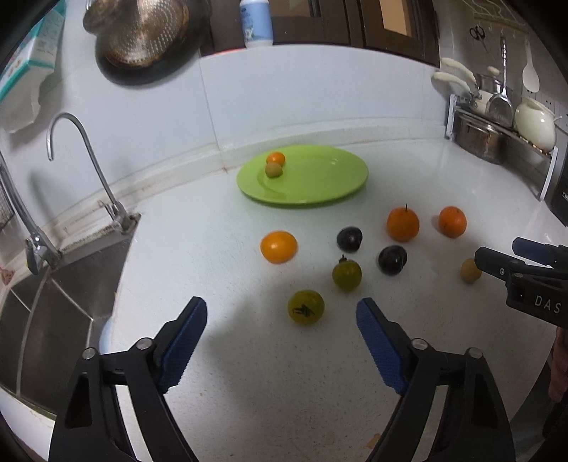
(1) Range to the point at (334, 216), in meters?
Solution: Roughly 0.274 m
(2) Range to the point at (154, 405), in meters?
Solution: Roughly 0.040 m
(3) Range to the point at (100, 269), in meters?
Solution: Roughly 0.282 m
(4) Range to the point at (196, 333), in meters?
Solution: Roughly 0.092 m
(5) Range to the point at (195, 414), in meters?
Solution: Roughly 0.120 m
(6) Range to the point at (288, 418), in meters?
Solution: Roughly 0.117 m
